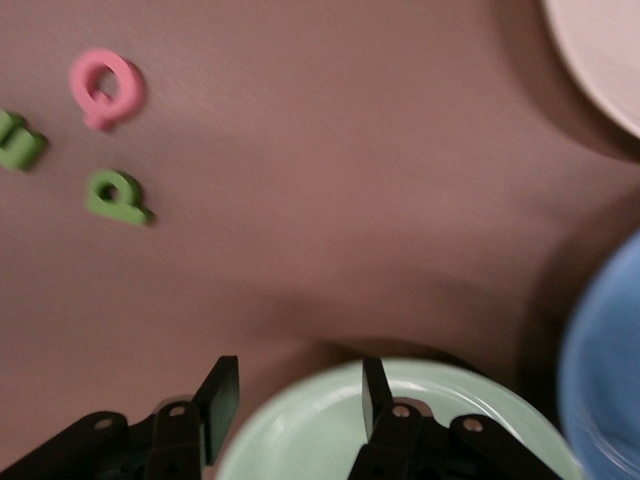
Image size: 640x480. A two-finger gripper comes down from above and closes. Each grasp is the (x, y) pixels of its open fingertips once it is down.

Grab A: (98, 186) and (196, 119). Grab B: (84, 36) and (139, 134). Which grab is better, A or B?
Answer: B

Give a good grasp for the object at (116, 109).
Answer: [[93, 148], [125, 34]]

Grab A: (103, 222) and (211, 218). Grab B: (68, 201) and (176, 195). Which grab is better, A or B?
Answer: B

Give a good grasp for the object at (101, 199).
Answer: [[123, 238], [124, 151]]

